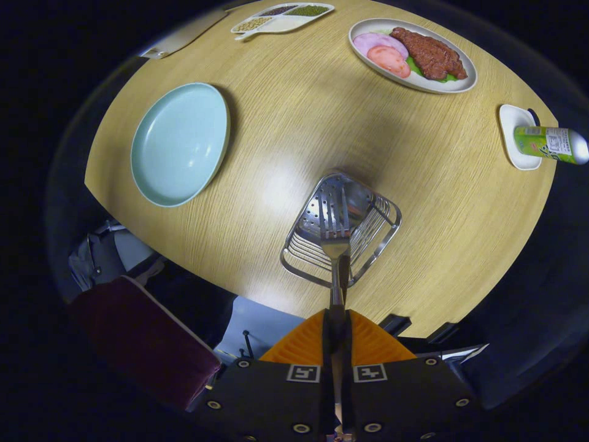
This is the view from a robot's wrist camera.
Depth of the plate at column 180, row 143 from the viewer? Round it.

24 centimeters.

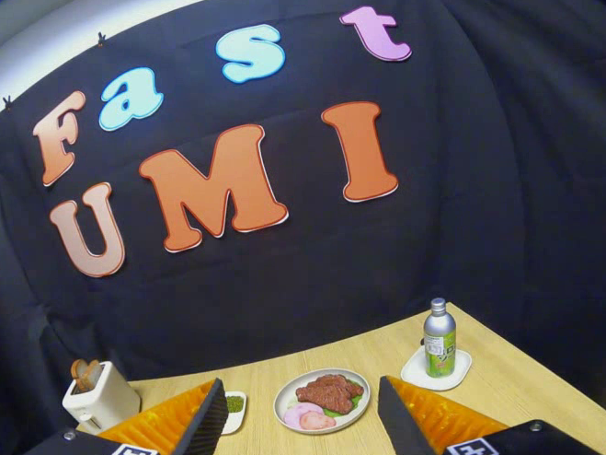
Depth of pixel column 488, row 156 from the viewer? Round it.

80 centimeters.

